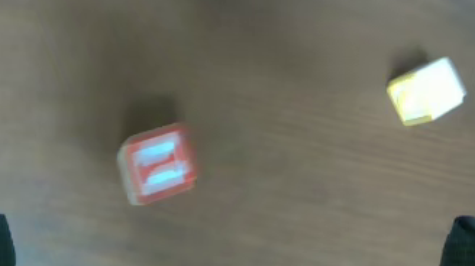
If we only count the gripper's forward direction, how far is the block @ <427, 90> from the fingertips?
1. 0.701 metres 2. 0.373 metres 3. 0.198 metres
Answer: 3
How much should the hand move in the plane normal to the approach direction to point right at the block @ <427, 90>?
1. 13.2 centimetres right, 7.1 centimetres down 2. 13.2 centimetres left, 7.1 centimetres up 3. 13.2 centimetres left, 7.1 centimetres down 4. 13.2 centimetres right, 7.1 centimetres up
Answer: 1
